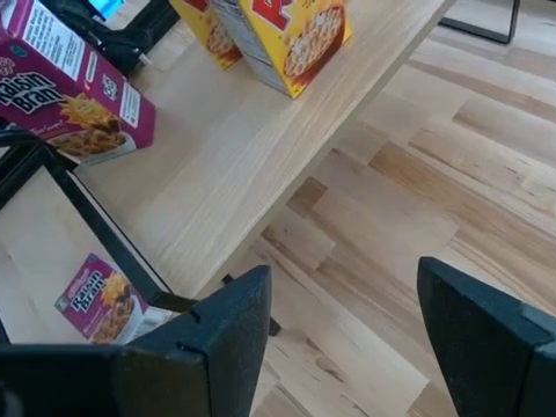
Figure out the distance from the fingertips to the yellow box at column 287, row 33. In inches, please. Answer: 7.7 in away.
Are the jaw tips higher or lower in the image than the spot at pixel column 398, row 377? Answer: In the image, the jaw tips appear higher than the spot at pixel column 398, row 377.
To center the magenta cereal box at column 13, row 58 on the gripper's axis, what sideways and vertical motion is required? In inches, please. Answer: Move the gripper 7.6 in to the left and 2.5 in up.
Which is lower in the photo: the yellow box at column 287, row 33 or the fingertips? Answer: In the photo, the fingertips appear lower than the yellow box at column 287, row 33.
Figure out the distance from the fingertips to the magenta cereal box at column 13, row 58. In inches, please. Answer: 10.0 in away.
